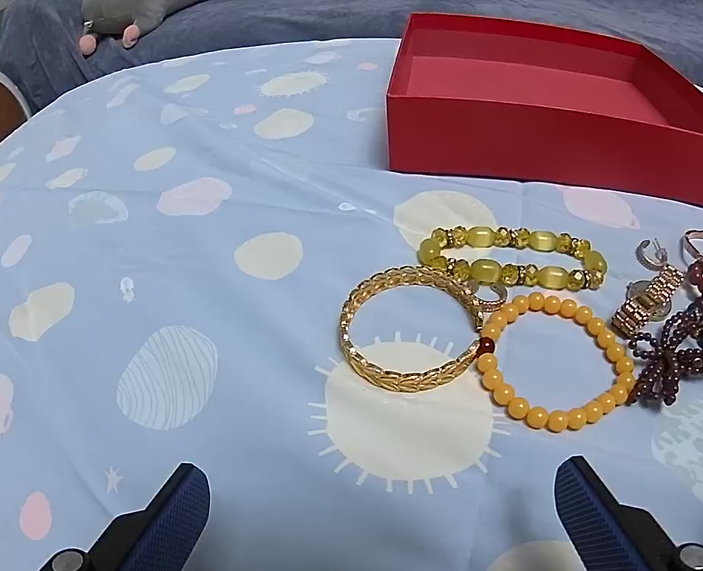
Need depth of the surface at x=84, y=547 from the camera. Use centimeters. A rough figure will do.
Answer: 12 centimeters
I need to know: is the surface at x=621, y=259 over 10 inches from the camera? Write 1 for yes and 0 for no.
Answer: 0
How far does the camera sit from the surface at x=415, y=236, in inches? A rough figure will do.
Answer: 9 inches
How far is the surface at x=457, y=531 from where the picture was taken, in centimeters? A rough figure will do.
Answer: 12 centimeters
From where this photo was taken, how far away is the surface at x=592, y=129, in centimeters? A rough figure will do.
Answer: 22 centimeters
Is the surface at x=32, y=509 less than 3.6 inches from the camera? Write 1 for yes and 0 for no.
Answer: 0
